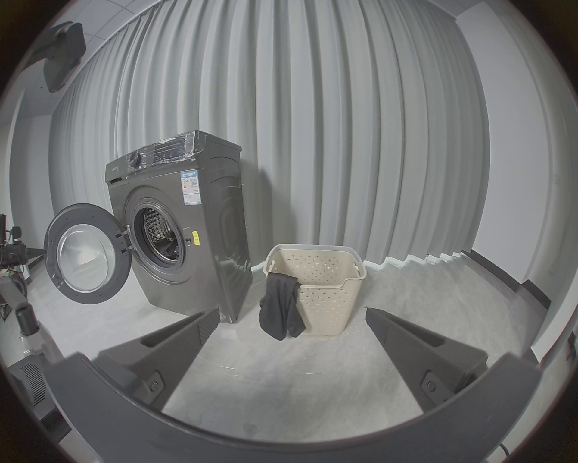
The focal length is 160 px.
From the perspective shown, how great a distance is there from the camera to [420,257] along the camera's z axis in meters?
1.132

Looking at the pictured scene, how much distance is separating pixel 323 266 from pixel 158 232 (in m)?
0.994

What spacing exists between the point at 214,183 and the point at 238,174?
0.817ft

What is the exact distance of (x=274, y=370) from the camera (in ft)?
1.596

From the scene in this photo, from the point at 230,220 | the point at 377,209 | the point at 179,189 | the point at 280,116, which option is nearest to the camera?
the point at 179,189

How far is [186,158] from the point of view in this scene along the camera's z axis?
400 millimetres

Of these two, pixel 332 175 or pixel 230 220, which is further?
pixel 332 175

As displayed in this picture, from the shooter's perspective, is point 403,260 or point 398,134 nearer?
point 398,134

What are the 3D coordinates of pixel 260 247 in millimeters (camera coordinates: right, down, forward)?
(-211, 114, 1133)

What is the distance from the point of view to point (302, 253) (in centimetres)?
75.9

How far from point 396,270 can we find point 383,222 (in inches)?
16.25

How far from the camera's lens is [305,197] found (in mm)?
998

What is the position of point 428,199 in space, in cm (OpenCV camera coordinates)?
(105.8, -24.7, 93.8)

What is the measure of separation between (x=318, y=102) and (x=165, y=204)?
0.959 meters

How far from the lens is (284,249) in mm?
761

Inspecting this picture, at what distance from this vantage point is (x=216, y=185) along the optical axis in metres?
0.541

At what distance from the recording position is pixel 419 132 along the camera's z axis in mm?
759

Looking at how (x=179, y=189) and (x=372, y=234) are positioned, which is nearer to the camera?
(x=179, y=189)

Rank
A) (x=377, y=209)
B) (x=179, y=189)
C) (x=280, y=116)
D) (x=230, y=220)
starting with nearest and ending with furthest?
(x=179, y=189)
(x=230, y=220)
(x=280, y=116)
(x=377, y=209)

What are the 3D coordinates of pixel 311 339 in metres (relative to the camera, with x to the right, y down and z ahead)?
(0.098, 0.493, 0.620)

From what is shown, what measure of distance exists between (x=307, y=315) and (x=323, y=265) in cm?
26.4

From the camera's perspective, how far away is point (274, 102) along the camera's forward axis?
0.757 meters

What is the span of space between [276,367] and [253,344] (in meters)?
0.151
